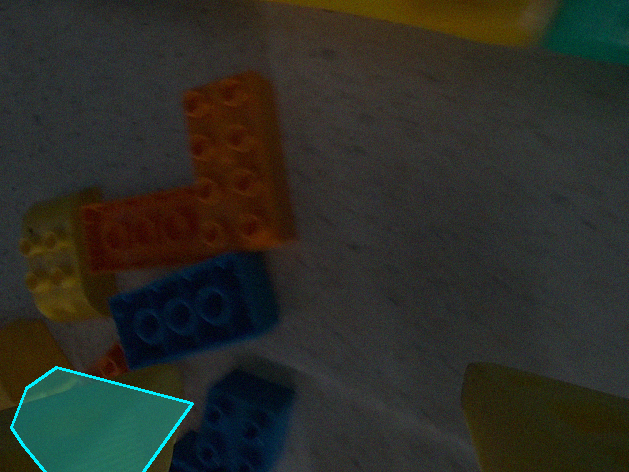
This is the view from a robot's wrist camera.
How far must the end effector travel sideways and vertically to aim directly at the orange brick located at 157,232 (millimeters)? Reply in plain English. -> The lateral and vertical move bringing the gripper in line with the orange brick located at 157,232 is 69mm to the left and 3mm up.
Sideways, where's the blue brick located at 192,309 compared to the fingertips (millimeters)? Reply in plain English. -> The side-to-side move that centers the gripper on the blue brick located at 192,309 is 49mm to the left.
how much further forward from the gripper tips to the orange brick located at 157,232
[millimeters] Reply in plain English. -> Only counting the approach direction, the orange brick located at 157,232 is forward of the fingertip plane by 79mm.
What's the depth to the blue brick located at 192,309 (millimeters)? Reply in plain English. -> The range from the camera to the blue brick located at 192,309 is 146mm.
